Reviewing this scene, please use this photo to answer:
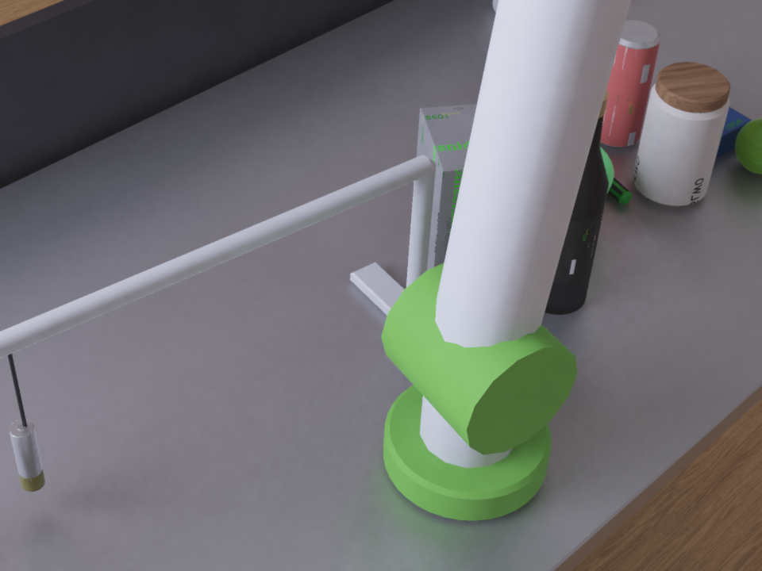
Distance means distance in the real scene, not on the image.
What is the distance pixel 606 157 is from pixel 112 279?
50.6cm

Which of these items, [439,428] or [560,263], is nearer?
[439,428]

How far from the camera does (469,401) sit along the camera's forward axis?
3.155 ft

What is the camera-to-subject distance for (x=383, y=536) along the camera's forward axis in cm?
104.7

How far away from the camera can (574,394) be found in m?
1.169

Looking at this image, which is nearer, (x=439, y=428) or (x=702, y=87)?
(x=439, y=428)

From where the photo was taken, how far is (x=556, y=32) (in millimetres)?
807

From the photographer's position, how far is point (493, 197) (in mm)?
892

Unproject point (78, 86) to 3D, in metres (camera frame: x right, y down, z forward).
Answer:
(-0.310, -0.205, 1.353)

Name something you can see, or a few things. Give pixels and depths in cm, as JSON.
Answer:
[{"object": "battery", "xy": [27, 455], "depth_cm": 99.8}, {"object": "jar", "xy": [681, 133], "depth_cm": 130.5}]

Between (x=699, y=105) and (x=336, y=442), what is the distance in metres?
0.495

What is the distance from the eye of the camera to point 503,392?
3.181 ft

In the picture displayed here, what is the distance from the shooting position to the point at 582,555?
1064 millimetres

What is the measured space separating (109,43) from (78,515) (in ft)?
1.737

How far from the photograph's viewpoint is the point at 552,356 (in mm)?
978

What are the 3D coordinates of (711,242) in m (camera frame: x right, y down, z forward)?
(0.335, -0.044, 1.332)

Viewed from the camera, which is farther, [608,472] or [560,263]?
[560,263]

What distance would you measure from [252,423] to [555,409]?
0.267 m
